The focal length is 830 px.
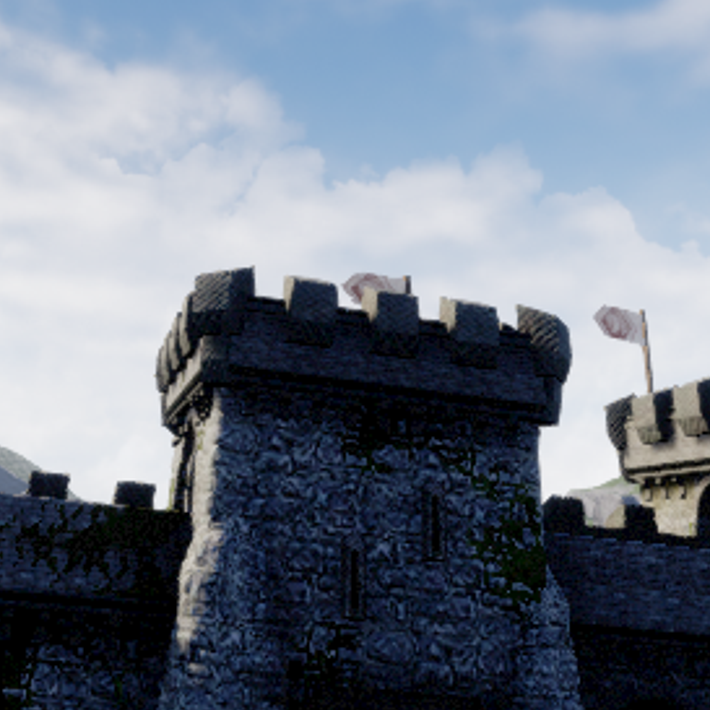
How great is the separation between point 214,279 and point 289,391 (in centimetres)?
388

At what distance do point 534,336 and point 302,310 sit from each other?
7.50m

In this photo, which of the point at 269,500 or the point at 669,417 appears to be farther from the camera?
the point at 669,417

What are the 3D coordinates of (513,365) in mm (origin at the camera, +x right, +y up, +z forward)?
(4550, -126, 26886)

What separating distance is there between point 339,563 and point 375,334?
6.37m

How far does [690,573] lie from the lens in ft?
102

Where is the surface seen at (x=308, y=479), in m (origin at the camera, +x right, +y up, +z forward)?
(-1.53, -3.38, 24.50)

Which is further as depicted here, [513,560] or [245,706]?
[513,560]

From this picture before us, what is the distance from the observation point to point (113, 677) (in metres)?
24.6

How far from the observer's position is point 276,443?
80.0 ft

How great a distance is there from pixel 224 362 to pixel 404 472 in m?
6.10

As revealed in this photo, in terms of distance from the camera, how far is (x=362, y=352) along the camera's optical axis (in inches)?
997

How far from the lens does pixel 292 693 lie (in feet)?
76.2

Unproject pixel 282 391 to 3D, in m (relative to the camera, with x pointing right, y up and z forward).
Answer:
(-2.25, -0.96, 24.41)

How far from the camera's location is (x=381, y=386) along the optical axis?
25.3 metres

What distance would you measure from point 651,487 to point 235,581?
860 inches

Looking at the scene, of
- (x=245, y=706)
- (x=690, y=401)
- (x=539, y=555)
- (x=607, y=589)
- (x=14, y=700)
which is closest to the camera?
(x=245, y=706)

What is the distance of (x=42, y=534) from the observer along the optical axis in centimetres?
2418

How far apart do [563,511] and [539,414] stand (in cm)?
921

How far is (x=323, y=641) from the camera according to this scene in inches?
936

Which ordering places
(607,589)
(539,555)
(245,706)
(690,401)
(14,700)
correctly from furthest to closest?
(690,401)
(607,589)
(539,555)
(14,700)
(245,706)

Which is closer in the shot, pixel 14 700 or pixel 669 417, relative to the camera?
pixel 14 700

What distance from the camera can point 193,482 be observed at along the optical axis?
86.9 feet
